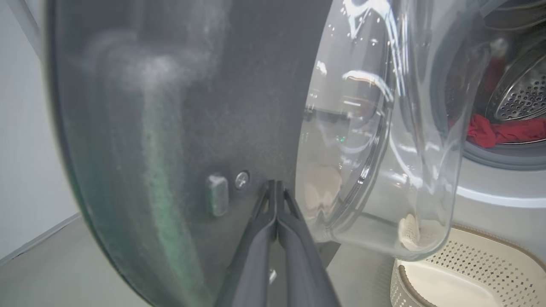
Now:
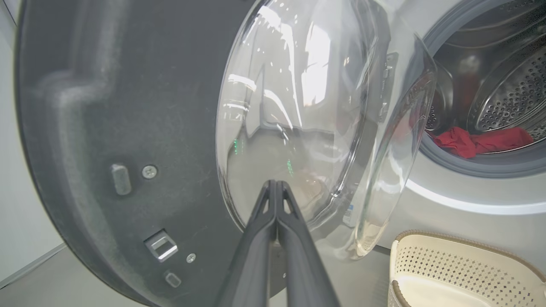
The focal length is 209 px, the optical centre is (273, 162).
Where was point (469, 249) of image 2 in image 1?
[476, 238]
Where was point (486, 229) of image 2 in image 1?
[496, 220]
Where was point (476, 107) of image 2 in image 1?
[498, 94]
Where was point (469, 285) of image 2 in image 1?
[472, 273]
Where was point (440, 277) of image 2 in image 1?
[443, 263]
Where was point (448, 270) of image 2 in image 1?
[452, 257]
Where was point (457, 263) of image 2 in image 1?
[462, 251]
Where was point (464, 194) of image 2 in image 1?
[478, 184]
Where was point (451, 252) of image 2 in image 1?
[458, 240]
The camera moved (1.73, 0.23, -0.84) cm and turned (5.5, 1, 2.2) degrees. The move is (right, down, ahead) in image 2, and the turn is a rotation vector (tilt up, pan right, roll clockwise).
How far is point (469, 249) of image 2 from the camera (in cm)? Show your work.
In image 1: (476, 238)
Lens distortion: too large to triangulate
Estimated depth ~ 46.3 cm
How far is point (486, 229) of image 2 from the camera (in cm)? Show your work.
In image 1: (496, 220)
Lens distortion: too large to triangulate
Estimated depth ~ 43.7 cm
